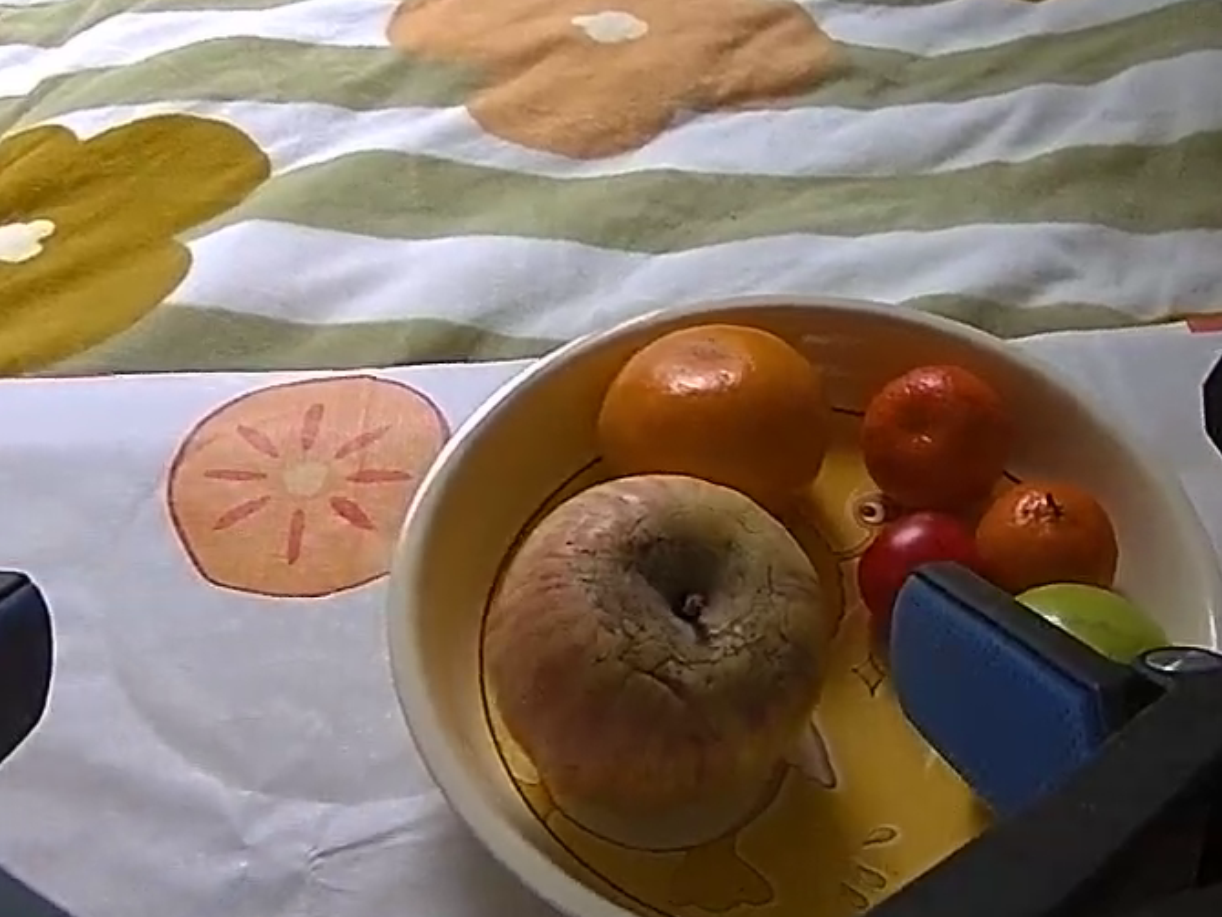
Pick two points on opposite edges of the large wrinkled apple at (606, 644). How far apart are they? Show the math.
Actual size: about 6.9 cm
Opposite edges: (490, 606), (811, 713)
Size in pixels = sqrt((811 - 490)^2 + (713 - 606)^2) = 338 px
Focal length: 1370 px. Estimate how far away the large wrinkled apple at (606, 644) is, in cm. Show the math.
Depth = focal length * actual size / size in pixels = 1370 * 6.9 / 338 = 28.0 cm
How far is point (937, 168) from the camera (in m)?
0.779
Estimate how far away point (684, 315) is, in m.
0.376
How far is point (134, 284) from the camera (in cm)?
71.1
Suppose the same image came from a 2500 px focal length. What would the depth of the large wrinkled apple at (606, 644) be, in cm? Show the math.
Depth = focal length * actual size / size in pixels = 2500 * 6.9 / 338 = 51.0 cm
